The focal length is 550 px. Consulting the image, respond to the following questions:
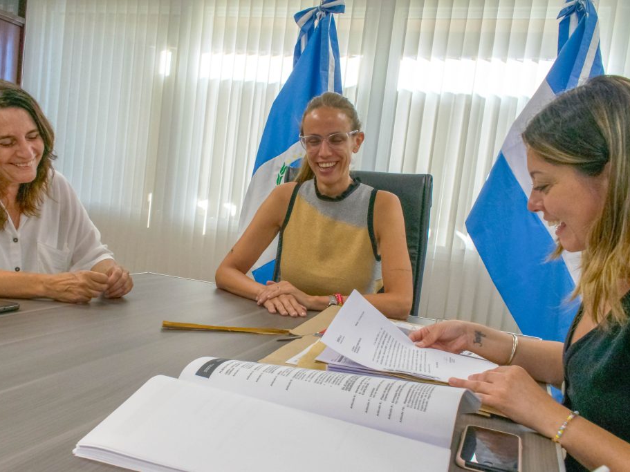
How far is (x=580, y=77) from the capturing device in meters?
2.44

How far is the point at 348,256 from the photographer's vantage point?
72.8 inches

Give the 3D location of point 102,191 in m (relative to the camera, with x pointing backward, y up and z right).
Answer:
(-4.04, 0.33, -1.58)

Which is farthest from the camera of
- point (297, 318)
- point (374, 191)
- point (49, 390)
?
point (374, 191)

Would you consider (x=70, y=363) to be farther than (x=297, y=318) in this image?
No

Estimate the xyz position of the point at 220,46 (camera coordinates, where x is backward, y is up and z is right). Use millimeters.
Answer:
(-3681, 1274, -633)

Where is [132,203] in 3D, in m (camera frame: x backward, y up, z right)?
(-3.97, 0.24, -1.33)

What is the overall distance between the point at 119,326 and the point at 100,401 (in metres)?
0.39

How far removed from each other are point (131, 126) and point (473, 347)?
346 centimetres

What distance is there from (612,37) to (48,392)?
126 inches

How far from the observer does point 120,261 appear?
159 inches

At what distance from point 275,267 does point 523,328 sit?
1130mm

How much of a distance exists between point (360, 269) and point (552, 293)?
39.2 inches

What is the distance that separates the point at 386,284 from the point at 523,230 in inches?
39.0

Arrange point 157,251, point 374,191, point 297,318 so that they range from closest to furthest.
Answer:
point 297,318 < point 374,191 < point 157,251

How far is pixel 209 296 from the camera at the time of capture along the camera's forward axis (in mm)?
1465

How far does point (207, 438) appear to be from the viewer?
55 cm

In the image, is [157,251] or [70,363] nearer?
[70,363]

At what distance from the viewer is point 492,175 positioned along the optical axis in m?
2.47

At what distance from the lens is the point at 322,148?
73.3 inches

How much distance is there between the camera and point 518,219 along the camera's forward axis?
241 centimetres

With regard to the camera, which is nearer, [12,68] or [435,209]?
[435,209]

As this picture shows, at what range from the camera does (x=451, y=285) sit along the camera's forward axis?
322 centimetres
